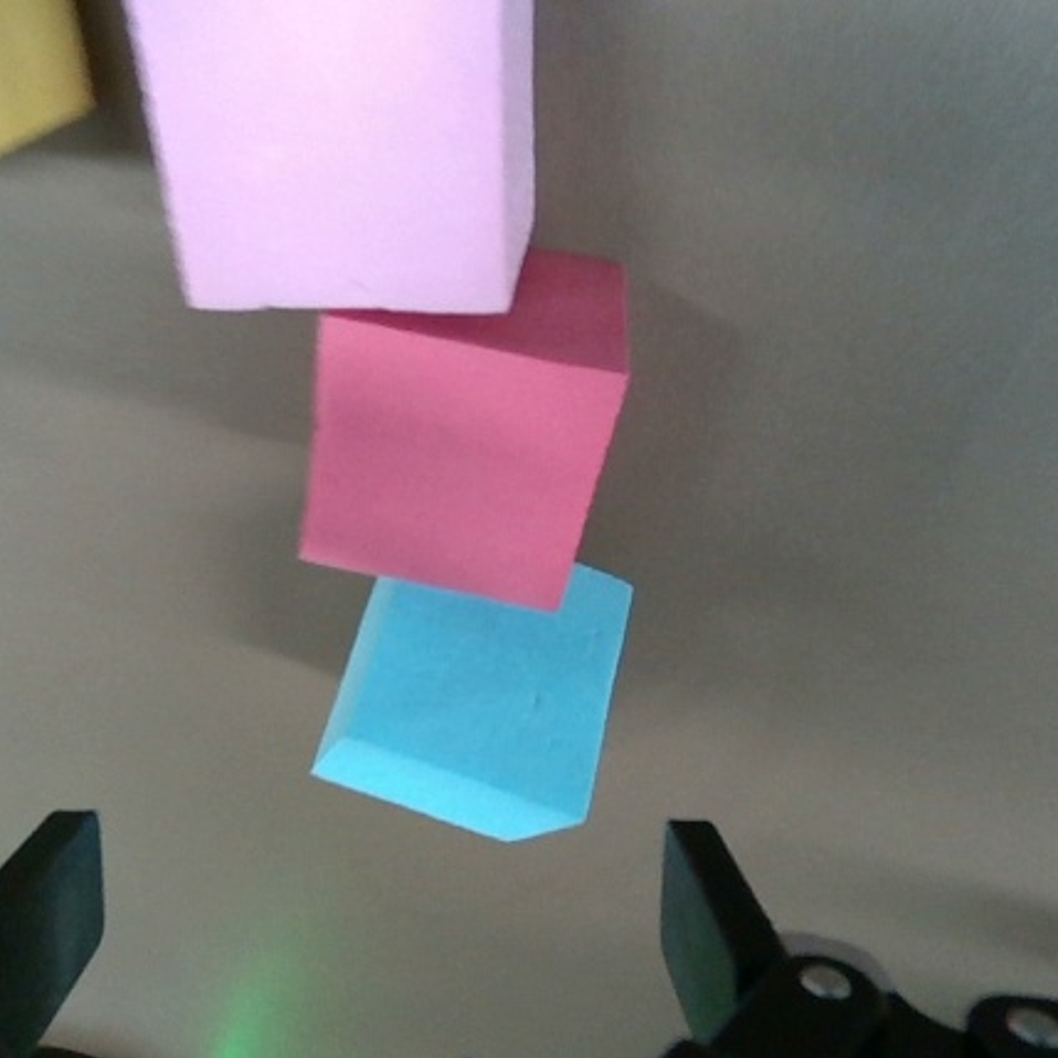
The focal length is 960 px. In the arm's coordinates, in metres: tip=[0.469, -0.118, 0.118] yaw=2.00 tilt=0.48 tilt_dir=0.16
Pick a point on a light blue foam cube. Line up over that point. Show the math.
Light blue foam cube: pixel (477, 704)
Spot straight below the gripper: (442, 602)
Offset right in the image ≈ 0.010 m
Offset up in the image ≈ -0.017 m
Image right, in the arm's axes = (cos(yaw), sin(yaw)) = (cos(2.00), sin(2.00)) = (-0.416, 0.909)
Image up, in the arm's axes = (-sin(yaw), cos(yaw)) = (-0.909, -0.416)
Move = offset right × image right + offset up × image up = 0.010 × (-0.416, 0.909) + (-0.017) × (-0.909, -0.416) = (0.011, 0.016) m
Goal = tip + move = (0.469, -0.118) + (0.011, 0.016) = (0.480, -0.102) m
Length of the move = √(0.011² + 0.016²) = 0.019 m
Lined up already (within 0.02 m)? 0.019 < 0.02, so yes
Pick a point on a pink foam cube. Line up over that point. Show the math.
Pink foam cube: pixel (336, 127)
Spot straight below the gripper: (442, 602)
Offset right in the image ≈ -0.014 m
Offset up in the image ≈ 0.110 m
Image right, in the arm's axes = (cos(yaw), sin(yaw)) = (cos(2.00), sin(2.00)) = (-0.416, 0.909)
Image up, in the arm's axes = (-sin(yaw), cos(yaw)) = (-0.909, -0.416)
Move = offset right × image right + offset up × image up = -0.014 × (-0.416, 0.909) + 0.110 × (-0.909, -0.416) = (-0.094, -0.058) m
Goal = tip + move = (0.469, -0.118) + (-0.094, -0.058) = (0.375, -0.176) m
Length of the move = √((-0.094)² + (-0.058)²) = 0.110 m
Lined up already (within 0.02 m)? 0.110 ≥ 0.02, so no
